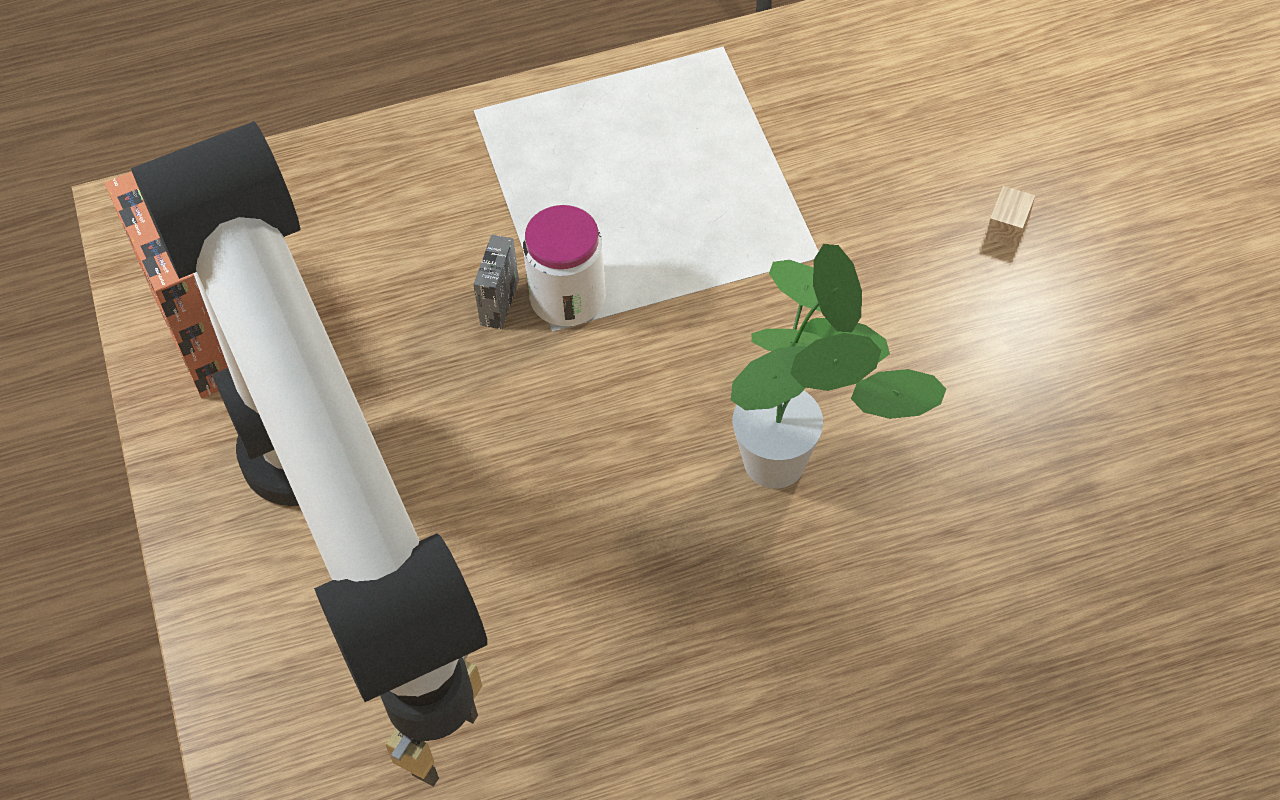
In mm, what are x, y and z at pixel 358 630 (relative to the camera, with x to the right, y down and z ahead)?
(-215, 176, 1380)

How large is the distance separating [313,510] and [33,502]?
5.440ft

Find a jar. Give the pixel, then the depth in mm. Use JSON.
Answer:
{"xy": [564, 265], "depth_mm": 1974}

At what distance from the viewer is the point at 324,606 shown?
1388 millimetres

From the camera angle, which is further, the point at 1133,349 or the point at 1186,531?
the point at 1133,349

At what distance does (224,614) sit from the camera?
189.0 centimetres

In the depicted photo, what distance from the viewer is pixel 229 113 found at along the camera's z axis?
334.3cm

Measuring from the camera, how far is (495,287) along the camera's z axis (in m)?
2.00

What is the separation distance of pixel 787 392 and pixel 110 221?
0.93m

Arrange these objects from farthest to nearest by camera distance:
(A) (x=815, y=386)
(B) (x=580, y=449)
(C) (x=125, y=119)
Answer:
(C) (x=125, y=119) > (B) (x=580, y=449) > (A) (x=815, y=386)

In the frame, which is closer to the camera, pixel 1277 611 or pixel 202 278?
pixel 202 278

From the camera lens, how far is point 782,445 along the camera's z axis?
1884 millimetres

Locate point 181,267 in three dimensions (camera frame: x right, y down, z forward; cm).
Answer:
(-36.9, -10.7, 145.6)

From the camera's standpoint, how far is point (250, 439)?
1841 millimetres

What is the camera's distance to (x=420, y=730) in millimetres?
1531

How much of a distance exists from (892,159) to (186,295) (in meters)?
0.86

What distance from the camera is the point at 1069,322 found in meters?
2.06

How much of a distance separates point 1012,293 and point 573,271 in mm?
513

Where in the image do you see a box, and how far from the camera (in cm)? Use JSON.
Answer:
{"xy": [496, 281], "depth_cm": 200.9}
